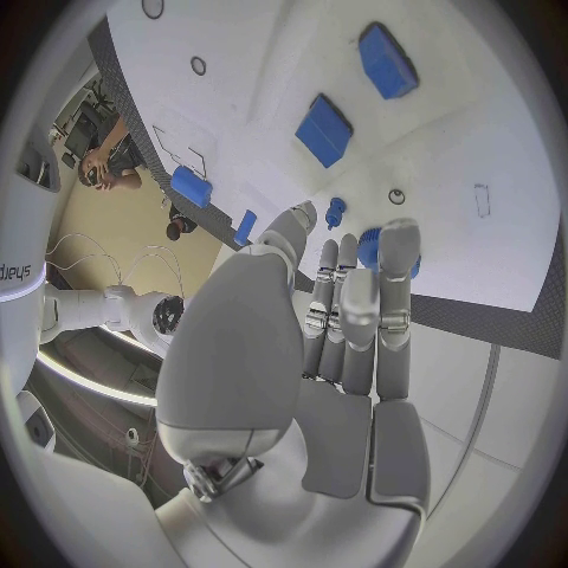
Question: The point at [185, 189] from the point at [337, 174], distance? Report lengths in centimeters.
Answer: 21.1 cm

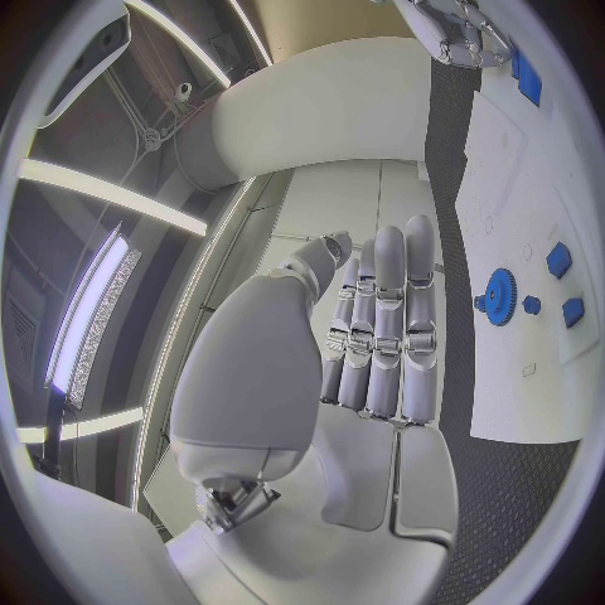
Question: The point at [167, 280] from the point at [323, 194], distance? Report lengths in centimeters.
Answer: 176.6 cm

